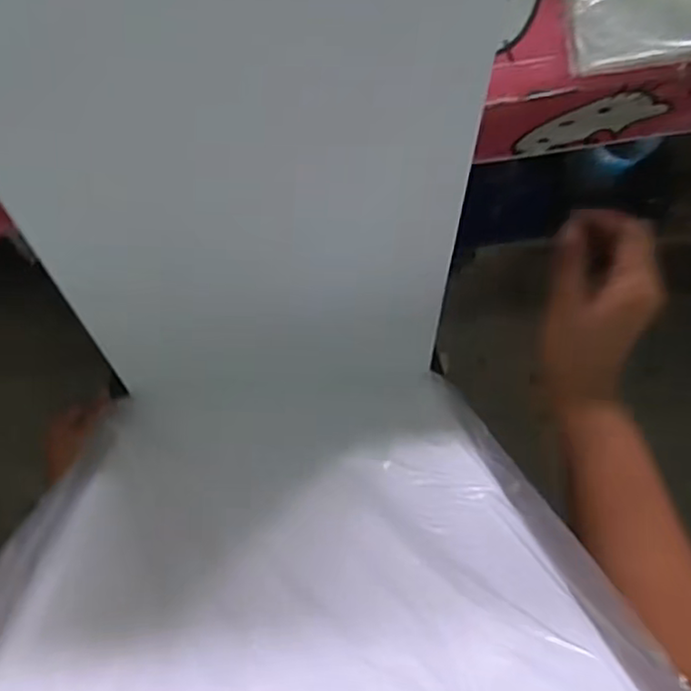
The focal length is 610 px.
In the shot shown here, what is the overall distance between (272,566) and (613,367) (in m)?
0.257

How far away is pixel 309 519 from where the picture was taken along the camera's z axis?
0.323m

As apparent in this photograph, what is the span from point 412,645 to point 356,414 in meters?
0.243

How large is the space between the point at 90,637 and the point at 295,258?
0.963ft

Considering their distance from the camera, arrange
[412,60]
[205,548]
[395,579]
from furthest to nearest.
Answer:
1. [412,60]
2. [205,548]
3. [395,579]

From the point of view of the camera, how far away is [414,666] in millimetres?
226

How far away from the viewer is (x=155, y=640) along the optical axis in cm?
24.0

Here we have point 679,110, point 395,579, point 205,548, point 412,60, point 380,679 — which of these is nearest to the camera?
point 380,679

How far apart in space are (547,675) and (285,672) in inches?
3.70

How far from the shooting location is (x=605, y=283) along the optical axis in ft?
1.370

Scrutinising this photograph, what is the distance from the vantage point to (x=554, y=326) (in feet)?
1.411

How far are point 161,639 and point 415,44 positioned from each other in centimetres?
35.4

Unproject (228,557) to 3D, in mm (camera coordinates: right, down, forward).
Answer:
(-60, 106, 291)

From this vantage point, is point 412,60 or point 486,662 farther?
point 412,60

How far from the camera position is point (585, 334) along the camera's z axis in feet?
1.370

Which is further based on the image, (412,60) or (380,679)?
(412,60)

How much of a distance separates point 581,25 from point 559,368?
0.653ft

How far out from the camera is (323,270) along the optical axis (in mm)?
456

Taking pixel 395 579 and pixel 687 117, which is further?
pixel 687 117

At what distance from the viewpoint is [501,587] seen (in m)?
0.272

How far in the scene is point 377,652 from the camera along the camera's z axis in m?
0.232

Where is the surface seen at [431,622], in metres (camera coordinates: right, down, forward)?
(0.032, 0.113, 0.249)

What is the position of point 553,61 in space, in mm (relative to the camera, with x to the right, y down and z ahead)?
(112, -161, 396)
